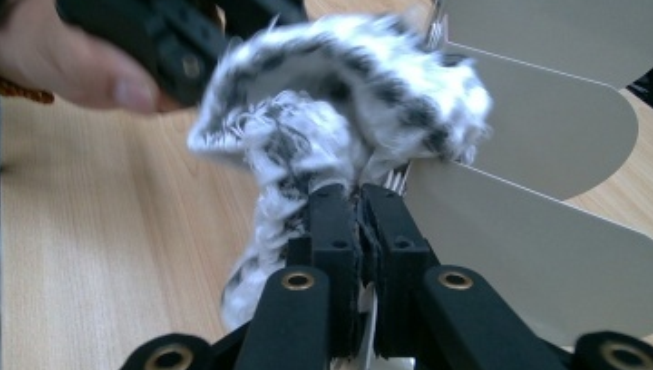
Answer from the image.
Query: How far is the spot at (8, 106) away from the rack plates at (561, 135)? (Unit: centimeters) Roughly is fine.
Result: Approx. 38 centimeters
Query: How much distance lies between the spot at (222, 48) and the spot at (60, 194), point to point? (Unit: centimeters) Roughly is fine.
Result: Approx. 20 centimeters
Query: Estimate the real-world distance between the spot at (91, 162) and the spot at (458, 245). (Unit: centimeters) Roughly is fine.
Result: Approx. 26 centimeters
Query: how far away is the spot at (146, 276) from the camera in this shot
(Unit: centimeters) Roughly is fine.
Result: Approx. 24 centimeters
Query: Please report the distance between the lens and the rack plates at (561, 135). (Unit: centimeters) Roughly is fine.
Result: Approx. 19 centimeters
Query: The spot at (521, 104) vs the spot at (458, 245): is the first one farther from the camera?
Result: Yes
